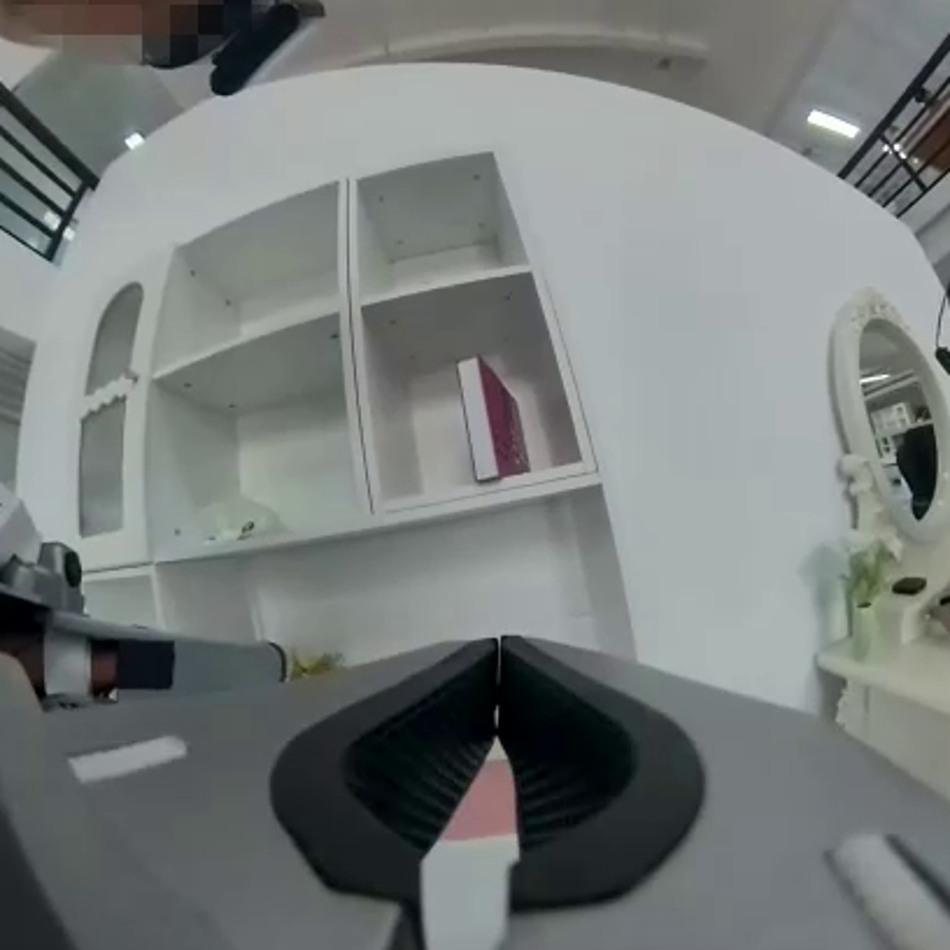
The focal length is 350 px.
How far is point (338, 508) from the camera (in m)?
0.651
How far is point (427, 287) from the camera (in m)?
0.462
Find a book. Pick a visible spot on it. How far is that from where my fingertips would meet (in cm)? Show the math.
Where the fingertips would meet: at (488, 636), depth: about 10.7 cm
Book: at (497, 441), depth: about 43.6 cm
Ahead = object depth - fingertip depth = 43.6 - 10.7 = 32.9 cm
Right of the fingertips: about -0.9 cm
Down from the fingertips: about -9.0 cm
Straight-line distance = sqrt(ahead^2 + right^2 + down^2) = sqrt(32.9^2 + (-0.9)^2 + (-9.0)^2) = 34.1 cm
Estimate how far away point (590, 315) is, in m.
0.690
